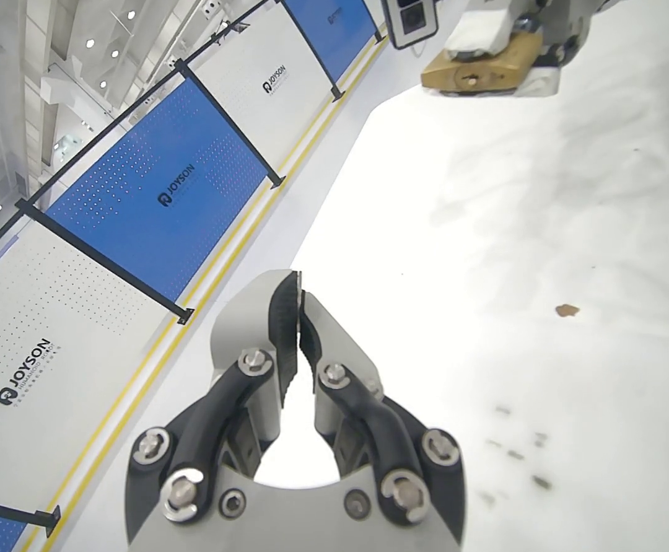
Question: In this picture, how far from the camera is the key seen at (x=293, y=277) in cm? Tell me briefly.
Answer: Looks like 12.4 centimeters.

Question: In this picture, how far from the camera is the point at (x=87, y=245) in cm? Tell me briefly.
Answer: Looks like 158.9 centimeters.

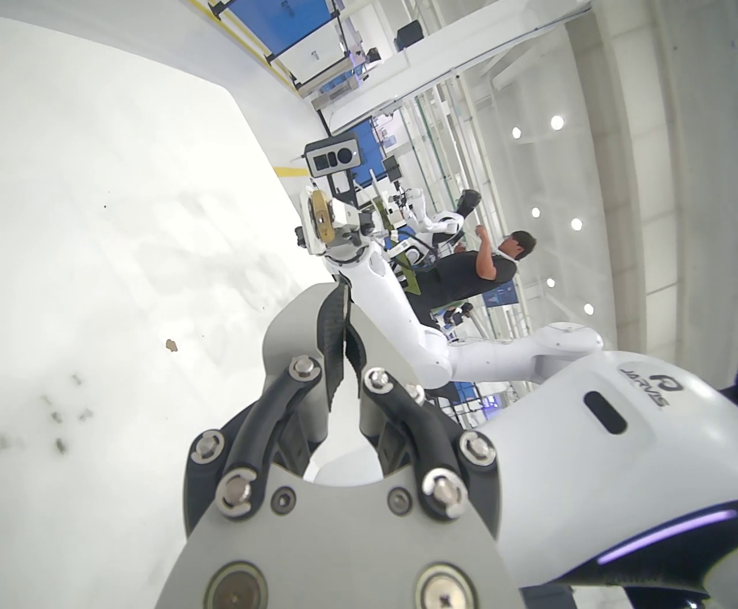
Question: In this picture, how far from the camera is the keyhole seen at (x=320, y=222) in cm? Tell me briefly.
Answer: Looks like 24.4 centimeters.

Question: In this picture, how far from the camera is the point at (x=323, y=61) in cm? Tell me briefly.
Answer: Looks like 407.7 centimeters.

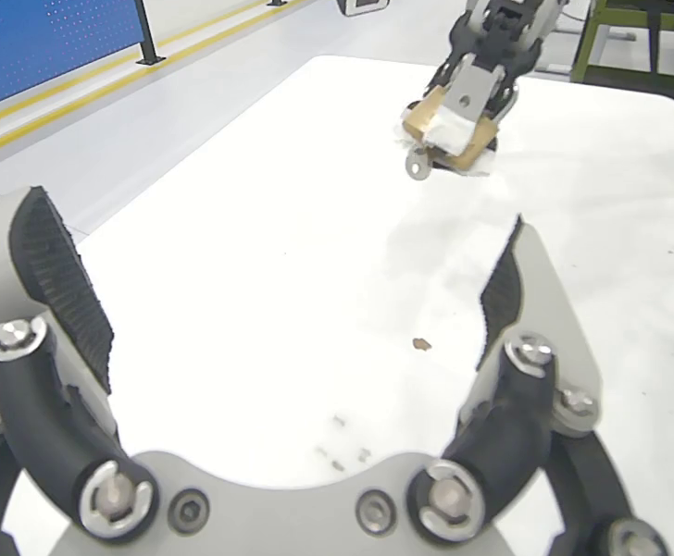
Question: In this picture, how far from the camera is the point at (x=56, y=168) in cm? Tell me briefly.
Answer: Looks like 164.0 centimeters.

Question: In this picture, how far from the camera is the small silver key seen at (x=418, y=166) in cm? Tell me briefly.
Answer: Looks like 24.7 centimeters.

